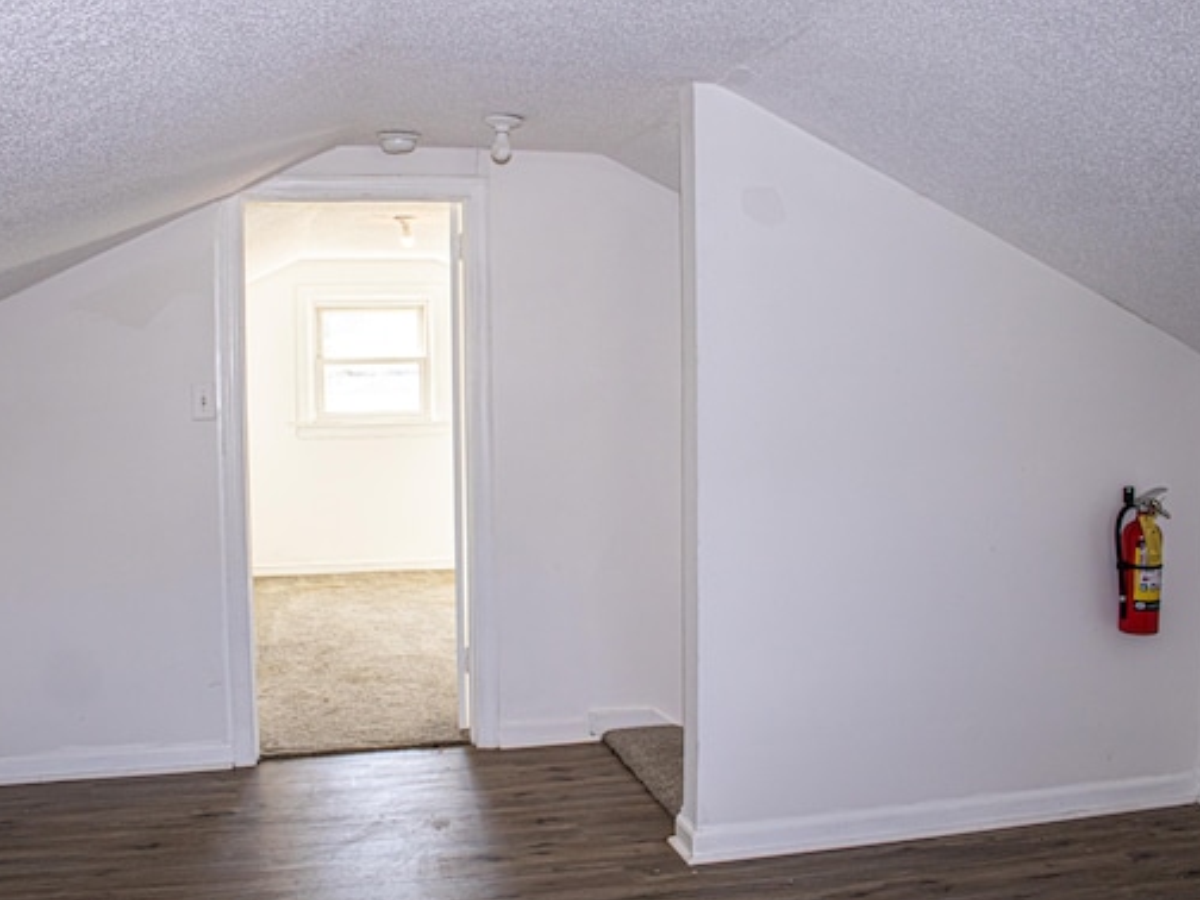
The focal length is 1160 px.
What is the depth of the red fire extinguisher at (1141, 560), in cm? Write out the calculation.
Opposite edges: (1144, 490), (1131, 634)
Actual span ≈ 39.1 cm
Span in the image = sqrt((1144 - 1131)^2 + (634 - 490)^2) = 145 px
Depth = focal length * actual span / span in the image = 1160 * 39.1 / 145 = 312.8 cm
